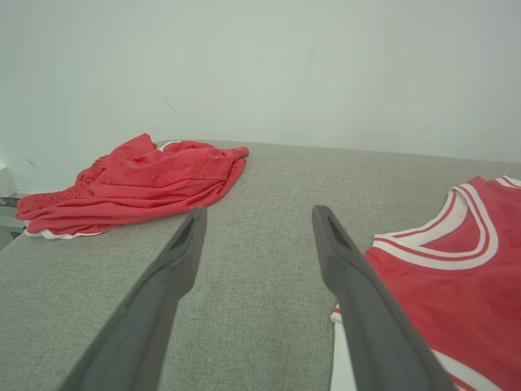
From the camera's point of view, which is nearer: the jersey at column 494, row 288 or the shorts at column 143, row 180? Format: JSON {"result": "jersey"}
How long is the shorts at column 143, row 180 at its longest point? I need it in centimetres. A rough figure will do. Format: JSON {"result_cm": 29}
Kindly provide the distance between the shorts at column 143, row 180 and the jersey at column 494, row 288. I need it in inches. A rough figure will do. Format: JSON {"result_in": 12}
